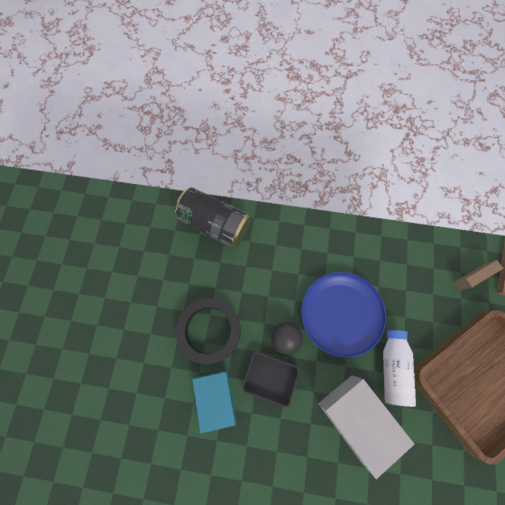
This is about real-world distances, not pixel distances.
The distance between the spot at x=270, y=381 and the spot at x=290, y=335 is 9.2 cm.
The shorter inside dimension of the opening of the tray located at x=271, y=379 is 6.0 cm.
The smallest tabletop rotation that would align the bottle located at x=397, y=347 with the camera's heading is 7°.
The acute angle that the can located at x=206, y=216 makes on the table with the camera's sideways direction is 27°.
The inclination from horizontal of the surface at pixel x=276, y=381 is 0°.
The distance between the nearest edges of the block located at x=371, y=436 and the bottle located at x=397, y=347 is 1.2 cm.
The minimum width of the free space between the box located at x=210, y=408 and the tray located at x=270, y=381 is 2.0 cm.
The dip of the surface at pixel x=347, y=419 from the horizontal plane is 0°.
